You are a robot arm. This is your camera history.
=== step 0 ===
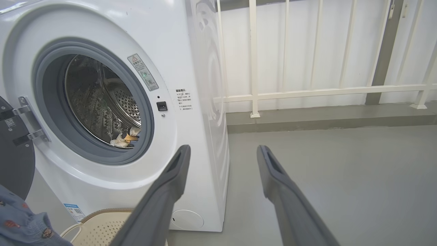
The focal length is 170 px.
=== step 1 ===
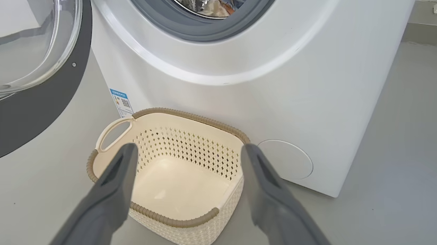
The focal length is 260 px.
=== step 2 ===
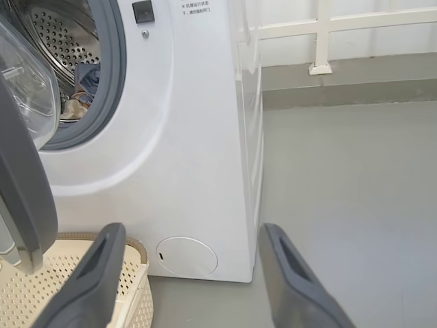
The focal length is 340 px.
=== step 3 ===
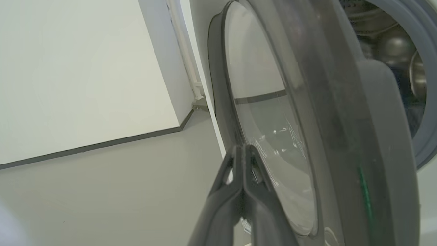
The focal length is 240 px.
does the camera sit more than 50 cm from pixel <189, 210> yes
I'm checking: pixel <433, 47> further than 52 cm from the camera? no
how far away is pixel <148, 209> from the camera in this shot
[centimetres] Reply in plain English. Looks like 88.9 cm.
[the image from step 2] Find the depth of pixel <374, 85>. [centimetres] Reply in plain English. I'd say 96.4 cm.
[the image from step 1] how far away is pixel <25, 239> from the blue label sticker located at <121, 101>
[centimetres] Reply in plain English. My estimate is 34.6 cm.
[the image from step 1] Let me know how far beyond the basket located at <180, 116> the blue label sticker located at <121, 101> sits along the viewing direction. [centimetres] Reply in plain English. My estimate is 10.2 cm.
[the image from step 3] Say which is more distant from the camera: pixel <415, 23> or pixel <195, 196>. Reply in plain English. Pixel <195, 196>, it's more distant.
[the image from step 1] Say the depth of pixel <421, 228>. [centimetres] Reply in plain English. It's about 43.7 cm away.
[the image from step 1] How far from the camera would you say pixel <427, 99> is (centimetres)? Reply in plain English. It's roughly 65.9 cm from the lens.
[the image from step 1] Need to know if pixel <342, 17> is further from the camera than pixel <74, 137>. no
